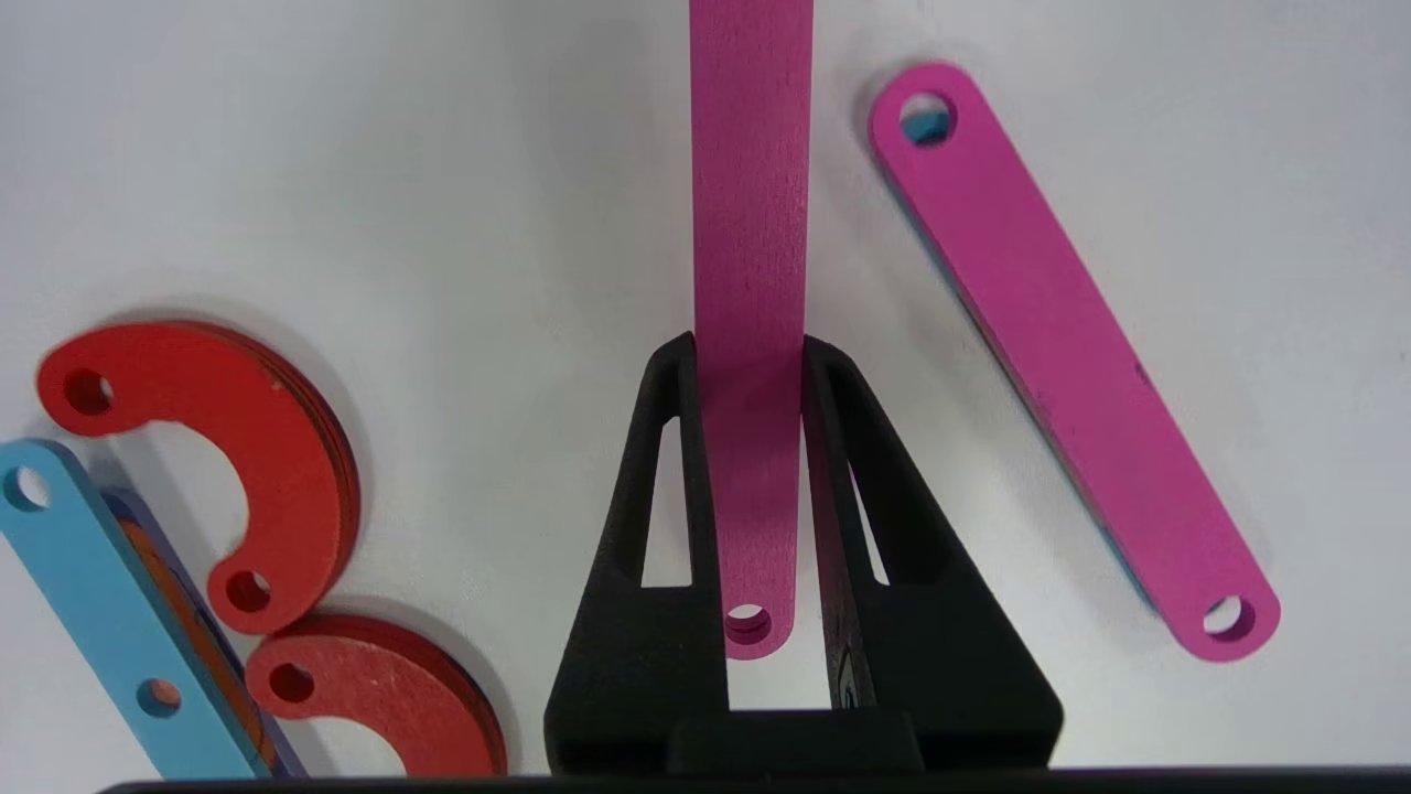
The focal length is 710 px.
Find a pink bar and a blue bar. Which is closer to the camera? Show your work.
Pink bar: at (750, 199), depth ≈ 10.9 cm
Blue bar: at (98, 607), depth ≈ 14.6 cm
Comparison: 10.9 < 14.6
Closer: pink bar
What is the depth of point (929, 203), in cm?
12.5
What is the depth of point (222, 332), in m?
0.144
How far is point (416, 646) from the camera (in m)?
0.153
